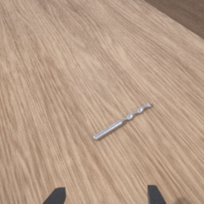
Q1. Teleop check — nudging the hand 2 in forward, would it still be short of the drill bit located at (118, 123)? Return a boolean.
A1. True

